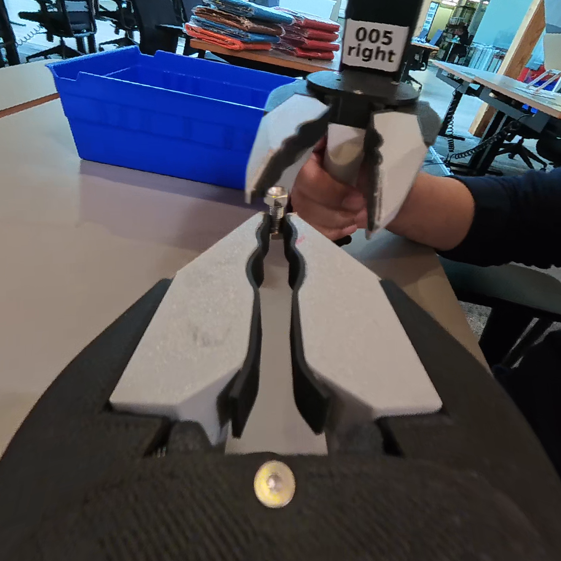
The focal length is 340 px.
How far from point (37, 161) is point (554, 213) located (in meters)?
0.567

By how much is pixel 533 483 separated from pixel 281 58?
182.1 cm

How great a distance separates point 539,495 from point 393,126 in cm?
16.7

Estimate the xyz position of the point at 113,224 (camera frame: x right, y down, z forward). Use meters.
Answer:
(-0.157, -0.056, 0.313)

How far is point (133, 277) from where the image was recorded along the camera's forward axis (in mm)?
269

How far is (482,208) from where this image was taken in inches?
14.24

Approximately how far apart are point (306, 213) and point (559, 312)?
1.328 feet

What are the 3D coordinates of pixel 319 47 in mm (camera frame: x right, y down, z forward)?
(205, -1244, 1670)

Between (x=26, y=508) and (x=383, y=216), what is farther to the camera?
(x=383, y=216)

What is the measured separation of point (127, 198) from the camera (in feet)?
1.146

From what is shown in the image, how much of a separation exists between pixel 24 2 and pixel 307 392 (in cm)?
549.8

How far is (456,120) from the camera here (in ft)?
14.060

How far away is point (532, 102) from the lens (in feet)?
5.840

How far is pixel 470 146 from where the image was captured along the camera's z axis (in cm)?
358.1

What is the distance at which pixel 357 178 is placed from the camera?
22.9 centimetres

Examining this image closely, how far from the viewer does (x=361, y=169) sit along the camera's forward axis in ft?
0.730

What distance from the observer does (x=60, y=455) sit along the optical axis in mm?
60

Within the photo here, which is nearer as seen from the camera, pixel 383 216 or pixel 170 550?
pixel 170 550

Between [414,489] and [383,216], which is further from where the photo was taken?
[383,216]

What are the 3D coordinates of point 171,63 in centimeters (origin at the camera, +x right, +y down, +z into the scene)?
(-16.7, -33.5, 48.3)

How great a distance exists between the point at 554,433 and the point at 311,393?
332 mm
